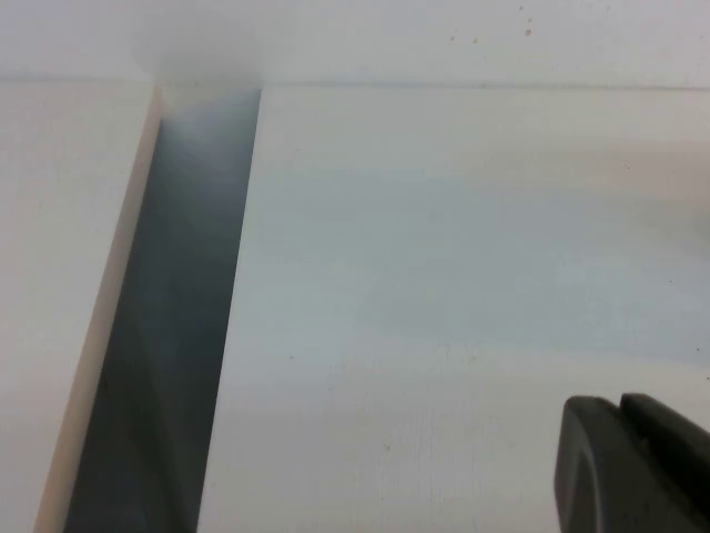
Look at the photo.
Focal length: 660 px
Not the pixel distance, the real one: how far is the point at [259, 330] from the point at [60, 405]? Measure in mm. 97
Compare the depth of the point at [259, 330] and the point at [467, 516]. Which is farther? point at [259, 330]
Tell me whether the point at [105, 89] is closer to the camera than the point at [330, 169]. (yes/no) no
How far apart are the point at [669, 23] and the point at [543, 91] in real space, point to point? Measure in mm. 118
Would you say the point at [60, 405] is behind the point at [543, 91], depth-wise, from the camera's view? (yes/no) no
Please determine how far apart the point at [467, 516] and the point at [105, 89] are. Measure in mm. 451
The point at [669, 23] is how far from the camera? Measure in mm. 559
